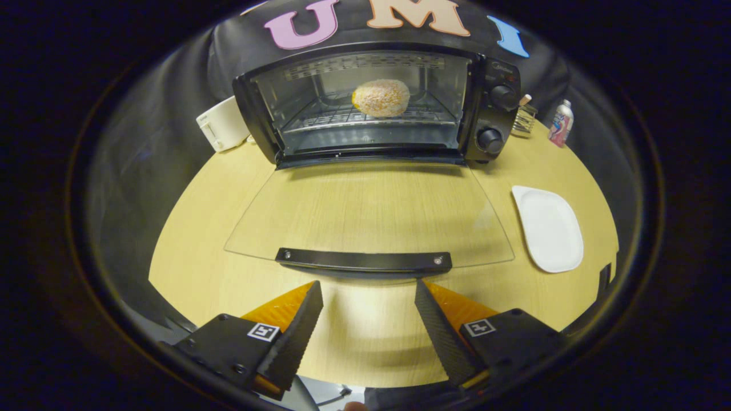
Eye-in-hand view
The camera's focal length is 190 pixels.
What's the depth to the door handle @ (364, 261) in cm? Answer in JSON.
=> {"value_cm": 15.3}
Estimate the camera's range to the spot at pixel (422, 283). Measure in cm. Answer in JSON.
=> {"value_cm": 13.3}
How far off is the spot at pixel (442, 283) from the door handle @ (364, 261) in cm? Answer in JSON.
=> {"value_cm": 8.4}
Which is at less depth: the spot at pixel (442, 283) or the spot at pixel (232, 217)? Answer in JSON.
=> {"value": "spot at pixel (442, 283)"}
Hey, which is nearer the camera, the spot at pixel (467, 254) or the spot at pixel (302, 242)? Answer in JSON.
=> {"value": "spot at pixel (467, 254)"}
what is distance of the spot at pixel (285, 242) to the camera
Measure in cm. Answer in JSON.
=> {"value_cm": 20.9}
